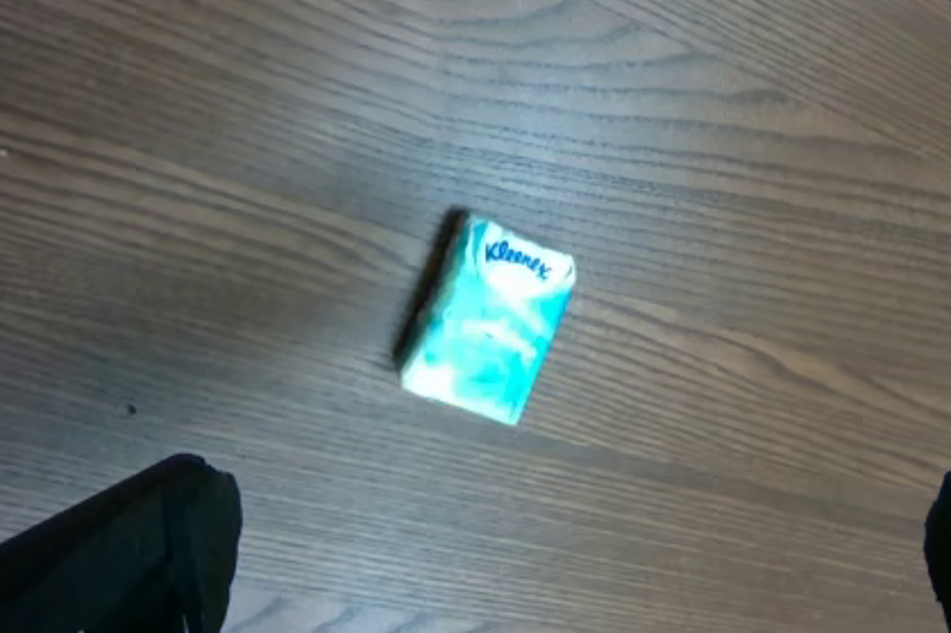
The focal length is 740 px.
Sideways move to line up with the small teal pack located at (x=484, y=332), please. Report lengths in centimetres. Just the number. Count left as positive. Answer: +3.5
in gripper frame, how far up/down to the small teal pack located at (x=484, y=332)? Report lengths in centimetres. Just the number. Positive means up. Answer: -9.2
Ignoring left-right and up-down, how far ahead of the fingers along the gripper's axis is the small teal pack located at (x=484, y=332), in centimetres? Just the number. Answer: 17.8
